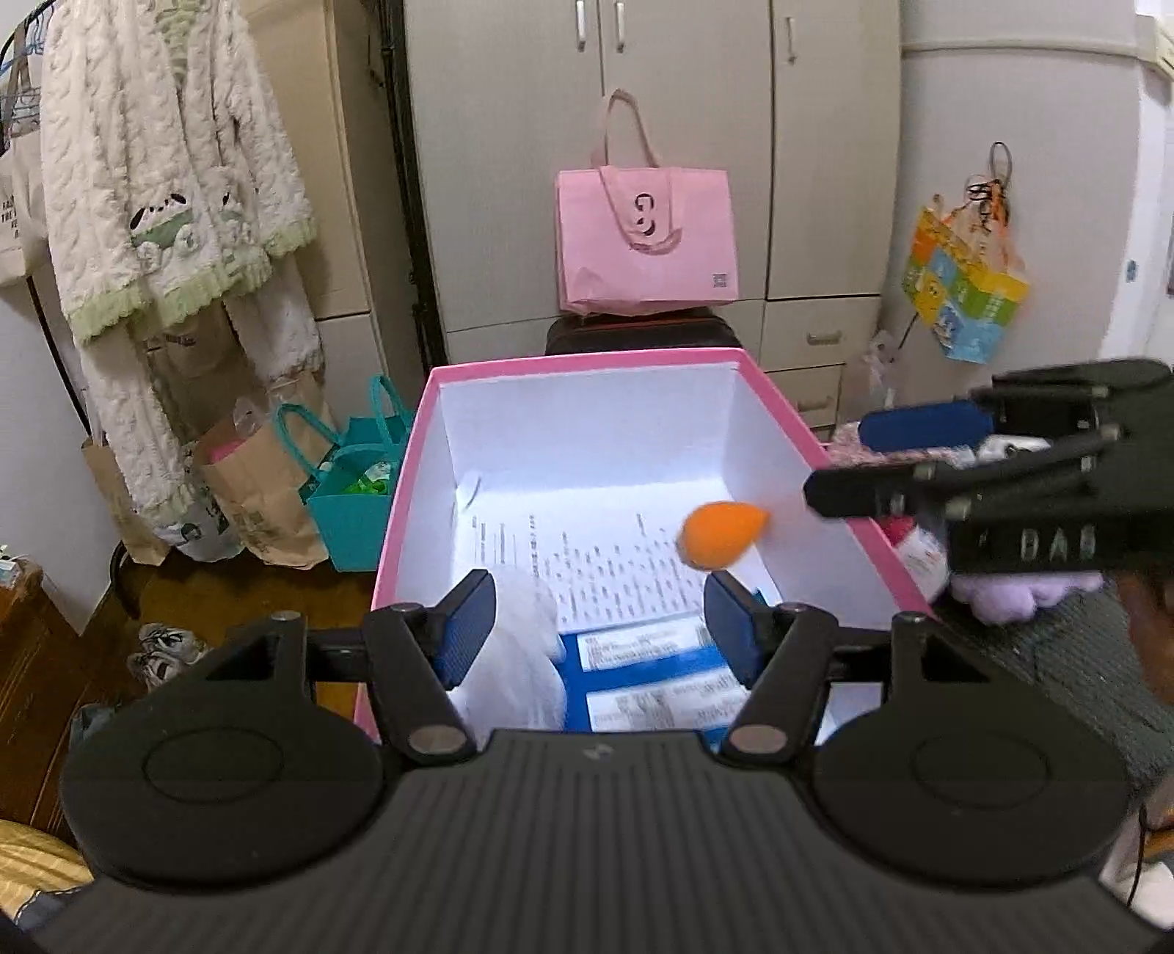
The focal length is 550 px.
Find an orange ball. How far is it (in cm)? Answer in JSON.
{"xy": [719, 531], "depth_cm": 32.0}
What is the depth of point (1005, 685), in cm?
6.0
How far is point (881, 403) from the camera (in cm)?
118.1
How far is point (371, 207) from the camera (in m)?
1.037
